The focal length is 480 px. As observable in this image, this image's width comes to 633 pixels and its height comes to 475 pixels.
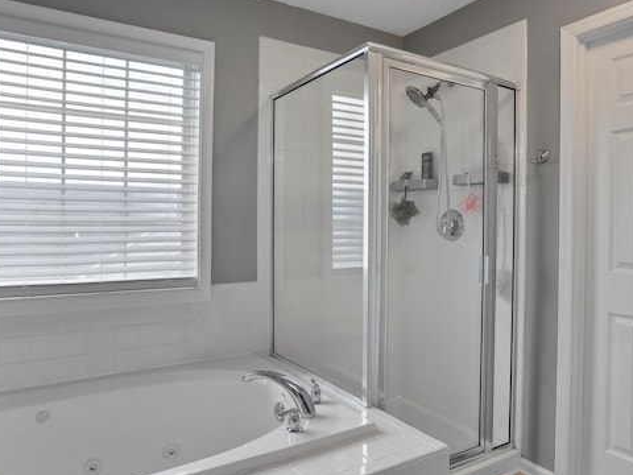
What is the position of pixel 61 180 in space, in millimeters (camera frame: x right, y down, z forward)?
(-1109, -252, 2085)

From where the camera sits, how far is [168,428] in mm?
2155

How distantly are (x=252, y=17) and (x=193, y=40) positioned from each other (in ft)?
1.23

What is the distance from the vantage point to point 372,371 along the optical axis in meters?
1.95

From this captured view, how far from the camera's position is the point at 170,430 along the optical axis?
216cm

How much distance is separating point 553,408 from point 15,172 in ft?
8.30

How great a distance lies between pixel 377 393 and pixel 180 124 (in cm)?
155

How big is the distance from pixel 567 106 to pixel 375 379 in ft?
4.67

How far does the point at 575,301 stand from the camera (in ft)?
6.76

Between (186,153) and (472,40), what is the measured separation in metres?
1.63

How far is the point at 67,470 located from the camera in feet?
6.34

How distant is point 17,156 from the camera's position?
6.54 feet

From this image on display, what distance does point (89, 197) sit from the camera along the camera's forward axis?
84.5 inches

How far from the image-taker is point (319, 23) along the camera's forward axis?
270 cm

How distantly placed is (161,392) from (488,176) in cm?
177

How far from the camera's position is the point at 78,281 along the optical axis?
215 cm

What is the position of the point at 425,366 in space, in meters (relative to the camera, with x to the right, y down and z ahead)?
(0.47, 0.55, 2.09)

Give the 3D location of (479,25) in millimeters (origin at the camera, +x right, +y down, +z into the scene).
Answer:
(863, -1121, 2480)
